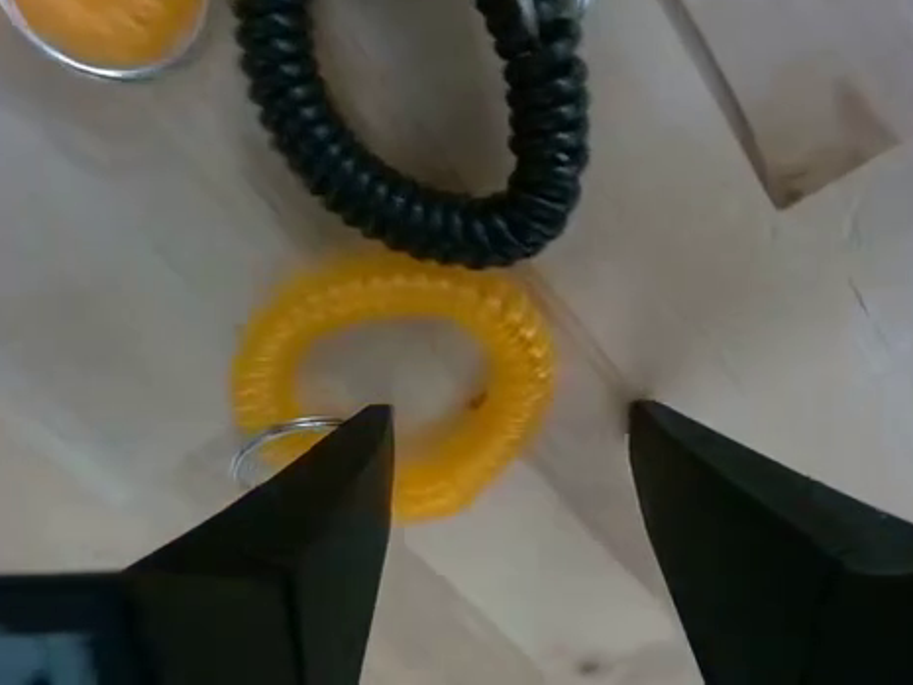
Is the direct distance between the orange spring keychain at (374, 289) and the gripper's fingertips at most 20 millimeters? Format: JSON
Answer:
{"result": false}
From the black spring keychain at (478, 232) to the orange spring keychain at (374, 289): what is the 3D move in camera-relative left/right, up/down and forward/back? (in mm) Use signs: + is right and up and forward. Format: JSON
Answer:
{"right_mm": -16, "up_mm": -7, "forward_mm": 13}
